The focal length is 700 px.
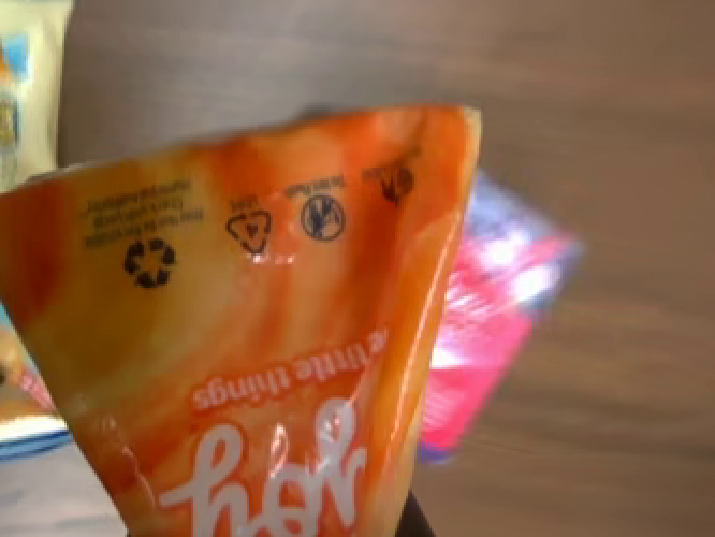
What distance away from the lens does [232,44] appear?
0.314 m

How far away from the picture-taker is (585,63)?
1.219ft

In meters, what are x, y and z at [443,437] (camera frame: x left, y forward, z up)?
(-0.040, 0.343, -0.081)

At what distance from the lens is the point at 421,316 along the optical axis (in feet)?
0.236

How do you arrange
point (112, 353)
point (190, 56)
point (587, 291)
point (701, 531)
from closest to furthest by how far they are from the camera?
point (112, 353)
point (190, 56)
point (587, 291)
point (701, 531)

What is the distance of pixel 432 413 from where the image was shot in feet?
1.099

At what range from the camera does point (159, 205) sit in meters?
0.068

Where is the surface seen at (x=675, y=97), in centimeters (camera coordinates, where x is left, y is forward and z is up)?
(-16.5, 39.3, 9.0)

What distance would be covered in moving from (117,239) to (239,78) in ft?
0.879

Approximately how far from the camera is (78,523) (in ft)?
1.156

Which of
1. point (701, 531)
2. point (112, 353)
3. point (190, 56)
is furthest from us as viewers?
point (701, 531)

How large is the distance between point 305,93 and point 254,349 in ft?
0.919

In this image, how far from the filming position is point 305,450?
6.5 centimetres

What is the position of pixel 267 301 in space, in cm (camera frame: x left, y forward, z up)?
(0.9, 6.7, -0.3)

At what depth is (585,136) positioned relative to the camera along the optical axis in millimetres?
383

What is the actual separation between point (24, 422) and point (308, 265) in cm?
28.6

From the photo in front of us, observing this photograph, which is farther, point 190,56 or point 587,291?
point 587,291

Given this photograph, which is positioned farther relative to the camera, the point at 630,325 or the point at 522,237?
the point at 630,325

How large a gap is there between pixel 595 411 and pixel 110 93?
328 mm

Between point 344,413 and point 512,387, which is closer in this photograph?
point 344,413

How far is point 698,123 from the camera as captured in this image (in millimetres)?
402

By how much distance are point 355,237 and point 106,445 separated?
0.032 meters
